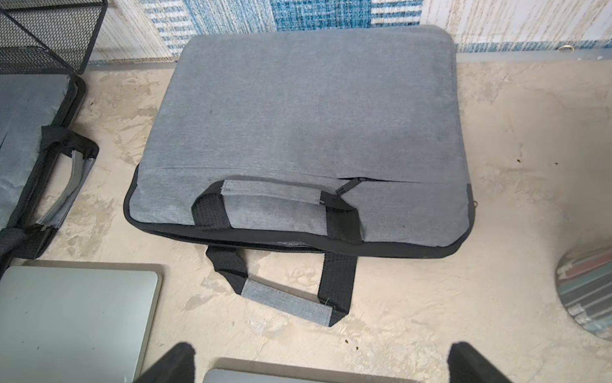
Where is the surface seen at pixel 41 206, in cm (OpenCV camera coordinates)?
(-38.3, 2.1, 42.7)

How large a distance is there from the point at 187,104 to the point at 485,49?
448 millimetres

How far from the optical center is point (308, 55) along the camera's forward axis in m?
0.40

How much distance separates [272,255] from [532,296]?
0.902ft

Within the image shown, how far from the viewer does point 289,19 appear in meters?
0.43

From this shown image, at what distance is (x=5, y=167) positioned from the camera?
17.23 inches

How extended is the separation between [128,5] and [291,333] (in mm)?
506

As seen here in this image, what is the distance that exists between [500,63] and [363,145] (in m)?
0.24

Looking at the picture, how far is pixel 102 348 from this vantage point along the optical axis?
312 mm

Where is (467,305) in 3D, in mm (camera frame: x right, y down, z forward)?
(165, 109, 269)

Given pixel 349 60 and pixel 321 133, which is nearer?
pixel 321 133

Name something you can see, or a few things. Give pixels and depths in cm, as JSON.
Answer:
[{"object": "silver laptop", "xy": [58, 323], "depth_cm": 33.3}]

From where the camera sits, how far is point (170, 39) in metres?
0.49

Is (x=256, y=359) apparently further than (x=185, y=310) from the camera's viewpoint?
No

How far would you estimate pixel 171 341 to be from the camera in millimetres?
312

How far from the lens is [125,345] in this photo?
12.21 inches

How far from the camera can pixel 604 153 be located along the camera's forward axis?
0.999ft

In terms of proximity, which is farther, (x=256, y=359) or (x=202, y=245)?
(x=202, y=245)
